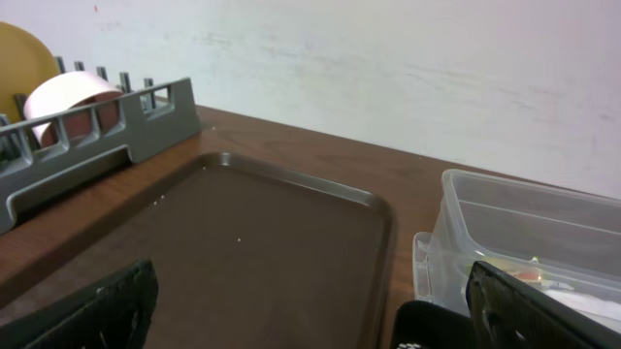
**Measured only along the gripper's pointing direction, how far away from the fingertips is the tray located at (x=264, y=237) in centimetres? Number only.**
21.6

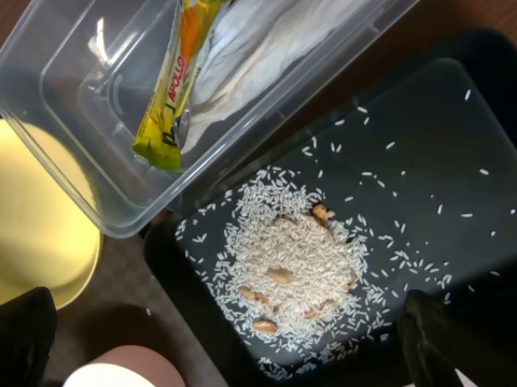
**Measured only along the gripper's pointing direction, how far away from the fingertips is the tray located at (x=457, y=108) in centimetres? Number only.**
16.3

